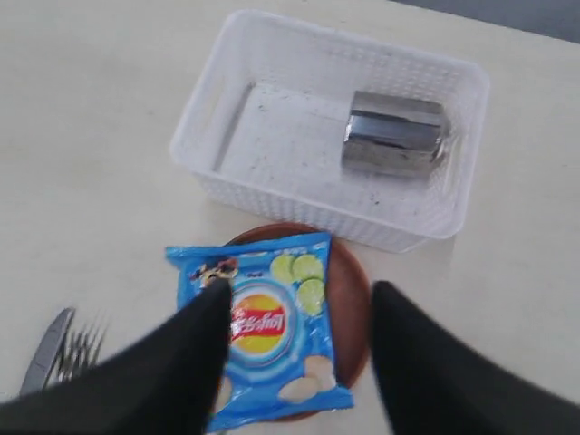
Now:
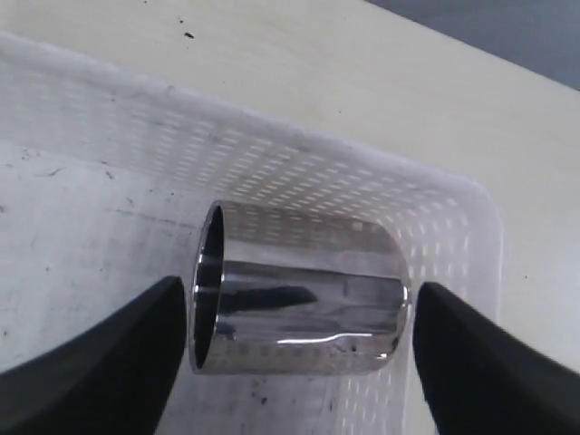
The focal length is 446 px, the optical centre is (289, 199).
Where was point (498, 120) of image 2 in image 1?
[543, 74]
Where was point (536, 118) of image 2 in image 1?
[576, 72]
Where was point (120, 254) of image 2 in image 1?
[311, 131]
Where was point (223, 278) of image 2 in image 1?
[353, 112]
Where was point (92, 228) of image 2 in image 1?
[300, 119]
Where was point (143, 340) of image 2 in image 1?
on the gripper
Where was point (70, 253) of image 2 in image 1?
[290, 128]
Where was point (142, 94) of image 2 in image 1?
[325, 39]
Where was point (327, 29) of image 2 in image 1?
[421, 30]
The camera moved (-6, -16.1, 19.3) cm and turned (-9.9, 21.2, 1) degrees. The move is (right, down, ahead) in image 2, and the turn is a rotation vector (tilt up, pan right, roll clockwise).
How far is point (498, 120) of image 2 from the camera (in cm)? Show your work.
Match in image 1: (543, 74)
Lens distortion: small
With the camera's turn undone = (543, 74) rotated by (9.9, -21.2, -1) degrees = (361, 4)
Shift in x = 361 − 498 = -137 px
Pixels from centre = 361 − 289 = 72 px
Depth = (focal length × move right − pixels from centre × move ahead) / shift = (446 × (-6) − 72 × 19.3) / (-137) = (-2676 − 1389.6) / (-137) = -4065.6 / (-137) = 29.7 cm
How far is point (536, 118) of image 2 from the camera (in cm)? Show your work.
Match in image 1: (576, 72)
Lens distortion: small
With the camera's turn undone = (576, 72) rotated by (9.9, -21.2, -1) degrees = (387, 6)
Shift in x = 387 − 536 = -149 px
Pixels from centre = 387 − 289 = 98 px
Depth = (focal length × move right − pixels from centre × move ahead) / shift = (446 × (-6) − 98 × 19.3) / (-149) = (-2676 − 1891.4) / (-149) = -4567.4 / (-149) = 30.7 cm
